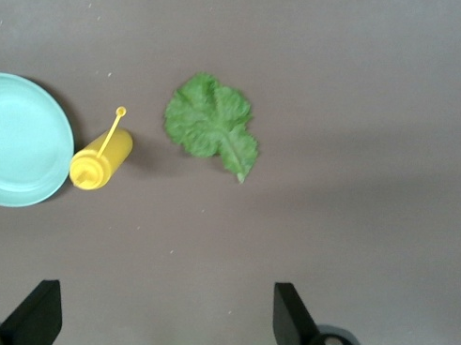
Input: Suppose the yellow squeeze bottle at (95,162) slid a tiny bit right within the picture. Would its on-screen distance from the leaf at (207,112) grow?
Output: no
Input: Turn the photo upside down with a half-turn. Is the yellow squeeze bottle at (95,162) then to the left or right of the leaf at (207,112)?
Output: right
